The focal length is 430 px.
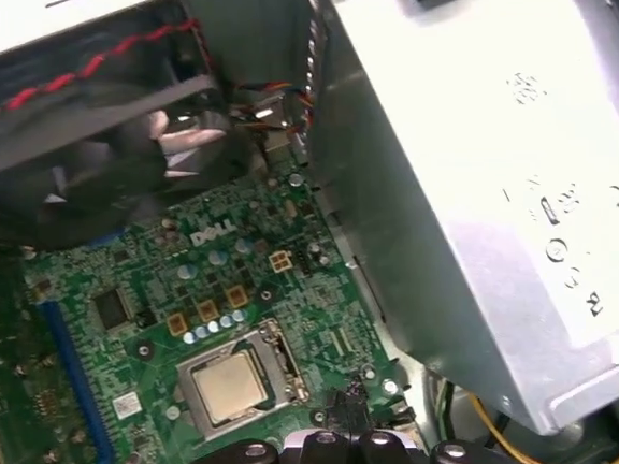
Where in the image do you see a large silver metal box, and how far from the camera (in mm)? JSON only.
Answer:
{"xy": [489, 183], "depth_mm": 115}

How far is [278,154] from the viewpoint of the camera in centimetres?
25.6

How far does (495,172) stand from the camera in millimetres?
116

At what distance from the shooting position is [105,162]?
140mm

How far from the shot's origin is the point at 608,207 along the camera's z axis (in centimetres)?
11.5

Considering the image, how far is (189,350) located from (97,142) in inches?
5.65

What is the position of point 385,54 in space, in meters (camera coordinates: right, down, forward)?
(0.021, -0.050, 0.118)

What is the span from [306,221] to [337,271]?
35 millimetres

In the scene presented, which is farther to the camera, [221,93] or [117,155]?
[117,155]

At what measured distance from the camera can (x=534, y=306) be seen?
0.366 ft

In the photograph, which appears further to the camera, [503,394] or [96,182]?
[96,182]

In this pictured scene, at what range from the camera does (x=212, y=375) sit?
238 mm

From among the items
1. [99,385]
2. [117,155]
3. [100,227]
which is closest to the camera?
[117,155]

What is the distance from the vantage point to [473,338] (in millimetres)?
126

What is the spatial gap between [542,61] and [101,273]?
0.238m

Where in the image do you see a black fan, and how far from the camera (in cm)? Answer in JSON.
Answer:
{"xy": [92, 161], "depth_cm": 13.9}

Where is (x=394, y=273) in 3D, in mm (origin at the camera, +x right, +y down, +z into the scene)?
(37, 18, 185)

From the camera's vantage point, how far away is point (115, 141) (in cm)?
14.1

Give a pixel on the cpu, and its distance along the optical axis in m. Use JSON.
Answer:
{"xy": [228, 385], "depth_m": 0.237}

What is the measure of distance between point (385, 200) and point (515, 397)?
7.5 cm
